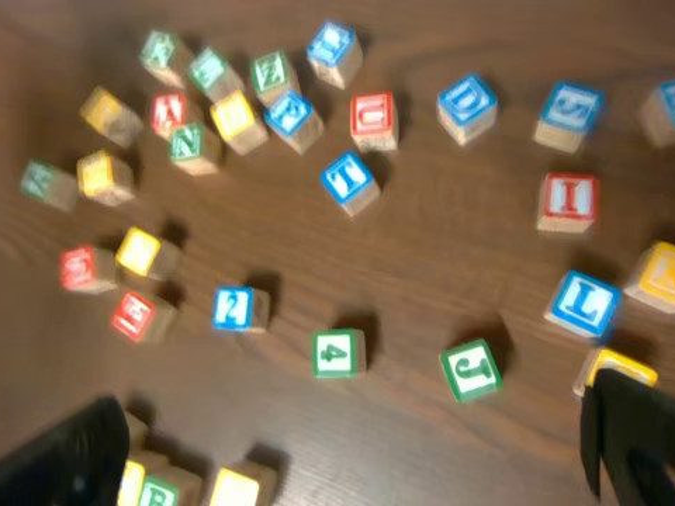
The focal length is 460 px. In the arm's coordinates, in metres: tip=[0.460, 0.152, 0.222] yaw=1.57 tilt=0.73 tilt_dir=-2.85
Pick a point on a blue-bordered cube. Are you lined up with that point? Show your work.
Blue-bordered cube: at (585, 302)
Going straight down, the gripper lands at: (428, 388)
Gap right in the picture ≈ 0.097 m
Gap up in the picture ≈ 0.050 m
Picture right, in the arm's axes = (cos(yaw), sin(yaw)) = (cos(1.57), sin(1.57)) = (0.001, 1.000)
Picture up, in the arm's axes = (-sin(yaw), cos(yaw)) = (-1.000, 0.001)
Move = gap right × picture right + gap up × picture up = 0.097 × (0.001, 1.000) + 0.050 × (-1.000, 0.001) = (-0.050, 0.097) m
Target = tip + move = (0.460, 0.152) + (-0.050, 0.097) = (0.410, 0.249) m
Distance to move = √((-0.050)² + 0.097²) = 0.109 m
Lined up (within 0.02 m)? 0.109 ≥ 0.02, so no
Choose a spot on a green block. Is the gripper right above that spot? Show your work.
Green block: at (468, 364)
Going straight down, the gripper lands at: (428, 388)
Gap right in the picture ≈ 0.028 m
Gap up in the picture ≈ 0.015 m
Picture right, in the arm's axes = (cos(yaw), sin(yaw)) = (cos(1.57), sin(1.57)) = (0.001, 1.000)
Picture up, in the arm's axes = (-sin(yaw), cos(yaw)) = (-1.000, 0.001)
Move = gap right × picture right + gap up × picture up = 0.028 × (0.001, 1.000) + 0.015 × (-1.000, 0.001) = (-0.015, 0.028) m
Target = tip + move = (0.460, 0.152) + (-0.015, 0.028) = (0.445, 0.180) m
Distance to move = √((-0.015)² + 0.028²) = 0.032 m
Lined up (within 0.02 m)? 0.032 ≥ 0.02, so no
